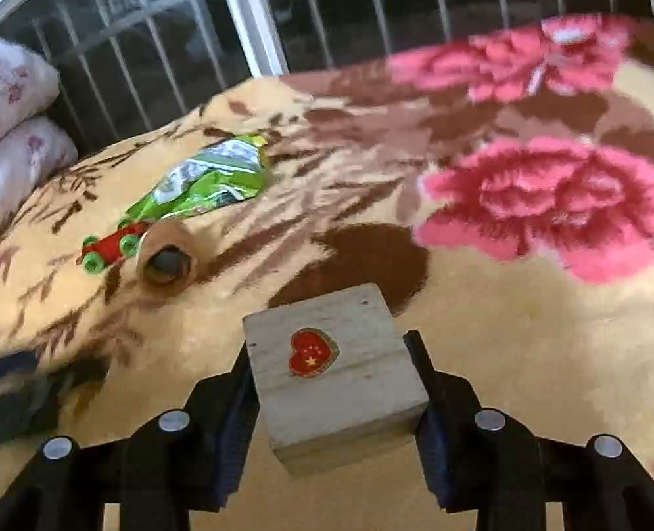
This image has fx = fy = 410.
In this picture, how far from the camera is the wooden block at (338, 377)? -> 8.6 cm
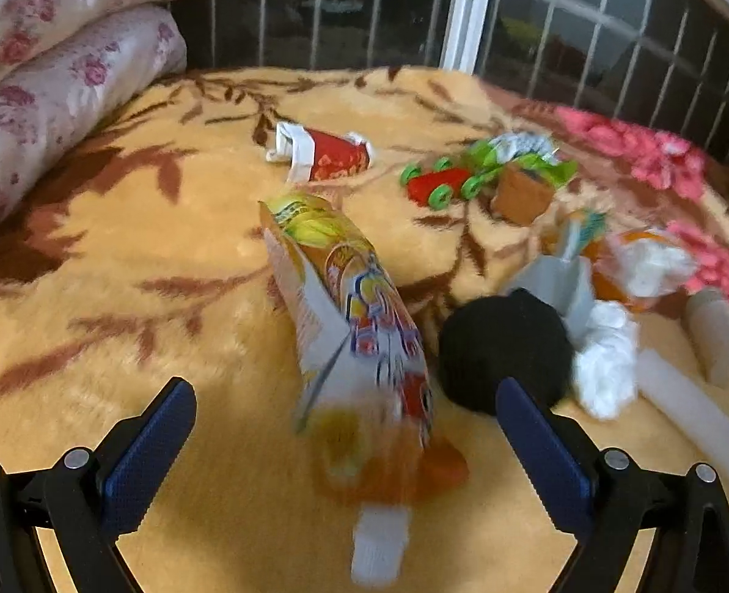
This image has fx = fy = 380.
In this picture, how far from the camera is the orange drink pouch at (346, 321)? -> 12.0 cm
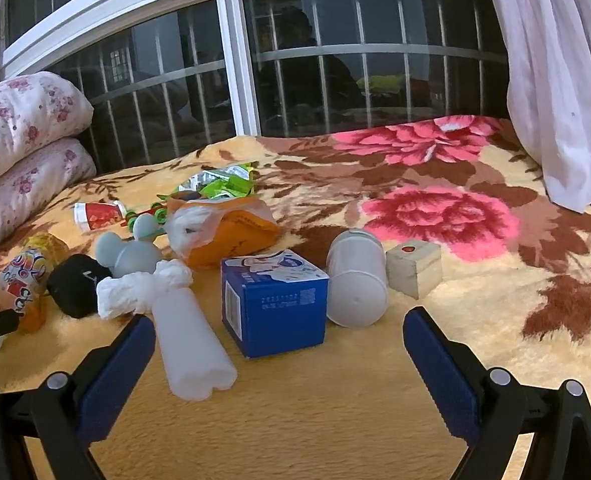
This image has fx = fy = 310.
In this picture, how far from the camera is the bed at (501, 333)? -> 16.5 cm
